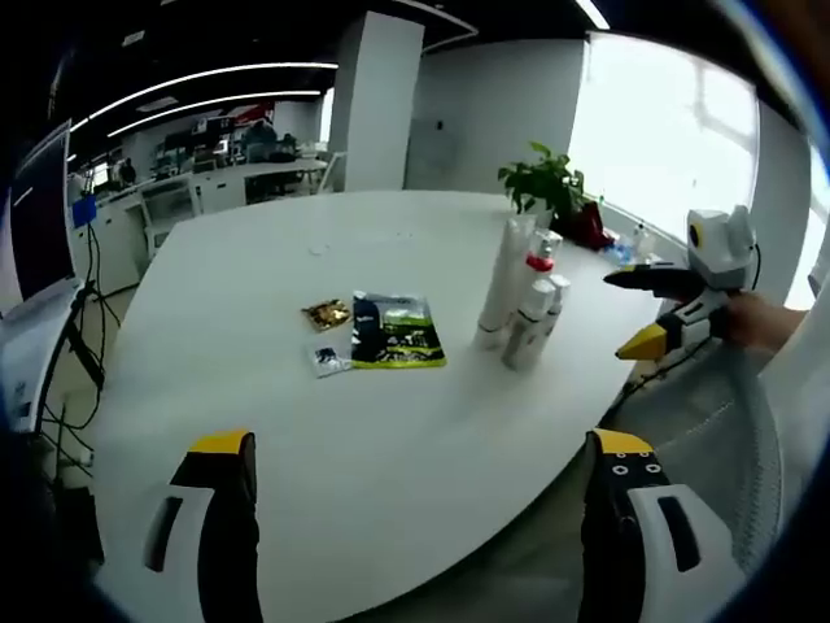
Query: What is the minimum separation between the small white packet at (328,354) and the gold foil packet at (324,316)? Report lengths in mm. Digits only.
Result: 11
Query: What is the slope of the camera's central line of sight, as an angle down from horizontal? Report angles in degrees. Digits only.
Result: 35
